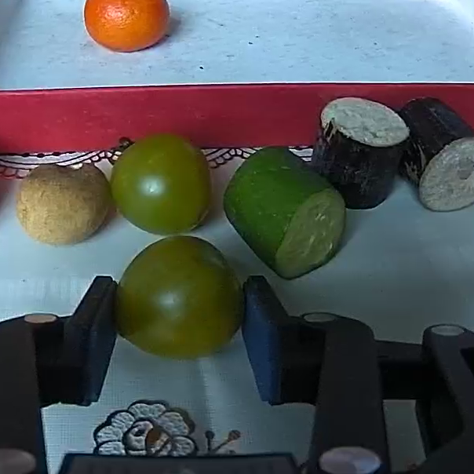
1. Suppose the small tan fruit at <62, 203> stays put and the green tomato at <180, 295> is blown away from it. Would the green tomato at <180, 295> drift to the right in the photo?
yes
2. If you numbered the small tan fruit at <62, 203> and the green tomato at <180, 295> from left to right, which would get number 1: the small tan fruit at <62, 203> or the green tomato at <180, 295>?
the small tan fruit
